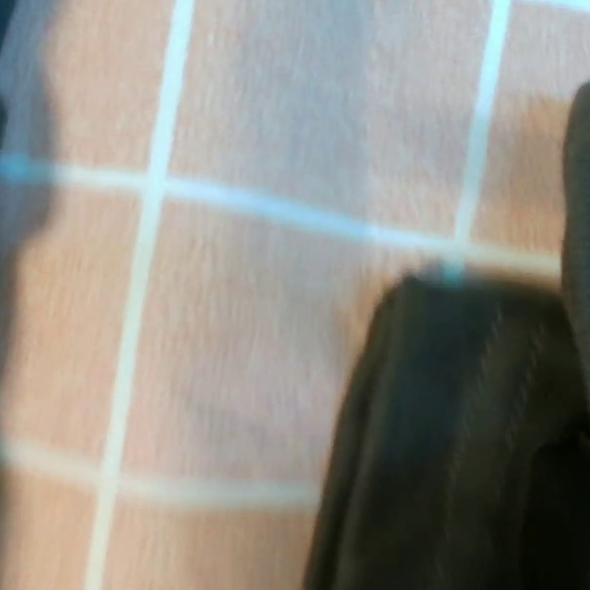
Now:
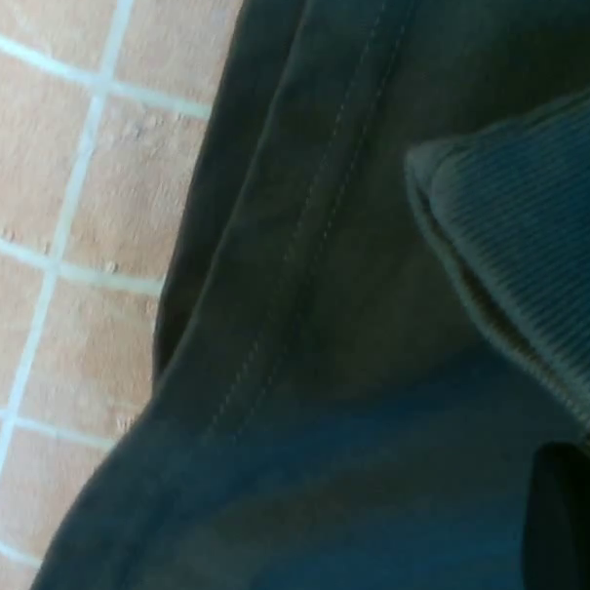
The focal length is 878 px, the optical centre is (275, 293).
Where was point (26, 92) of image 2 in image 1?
out of view
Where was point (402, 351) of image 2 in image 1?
out of view
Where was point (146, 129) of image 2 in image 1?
out of view
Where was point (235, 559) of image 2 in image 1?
out of view
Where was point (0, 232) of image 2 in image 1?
out of view
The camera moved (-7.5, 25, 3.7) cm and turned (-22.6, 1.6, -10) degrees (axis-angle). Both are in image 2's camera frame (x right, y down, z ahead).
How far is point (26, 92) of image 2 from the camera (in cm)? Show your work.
Match in image 1: out of view, so can't triangulate
Depth by eye ~ 17.9 cm
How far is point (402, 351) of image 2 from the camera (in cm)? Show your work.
Match in image 1: out of view, so can't triangulate
Depth by eye ~ 18.1 cm
